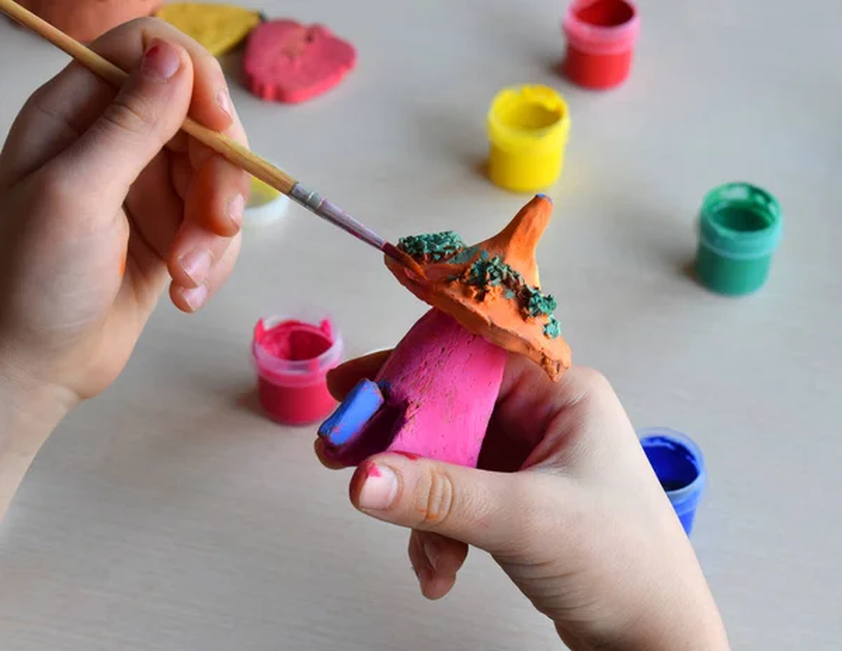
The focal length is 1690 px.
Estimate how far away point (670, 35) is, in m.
0.760
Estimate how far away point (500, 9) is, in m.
0.773
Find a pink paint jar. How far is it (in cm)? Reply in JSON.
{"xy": [295, 368], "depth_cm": 59.7}
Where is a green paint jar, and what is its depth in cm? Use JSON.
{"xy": [737, 239], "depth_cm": 63.6}
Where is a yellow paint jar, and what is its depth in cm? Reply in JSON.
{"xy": [526, 138], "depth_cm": 67.2}
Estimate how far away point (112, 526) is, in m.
0.574
